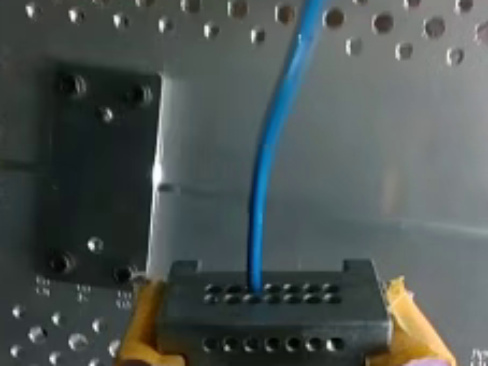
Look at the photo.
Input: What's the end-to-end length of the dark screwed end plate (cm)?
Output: 9.6
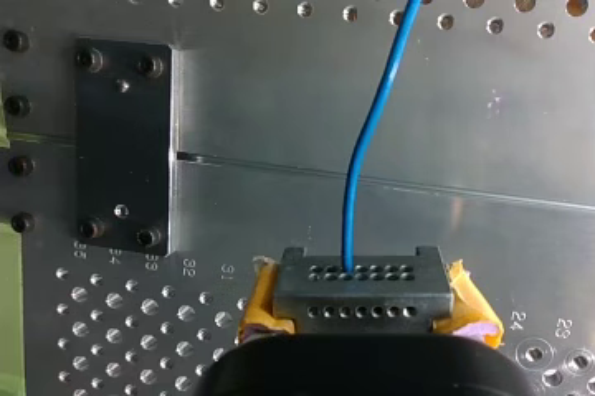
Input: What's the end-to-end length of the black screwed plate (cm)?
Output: 9.9
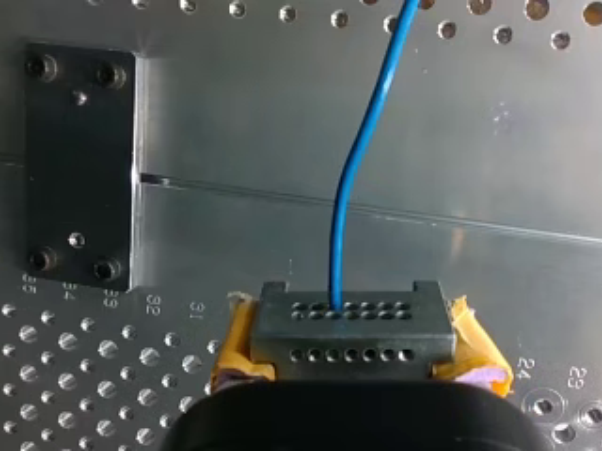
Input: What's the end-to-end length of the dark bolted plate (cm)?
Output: 9.8
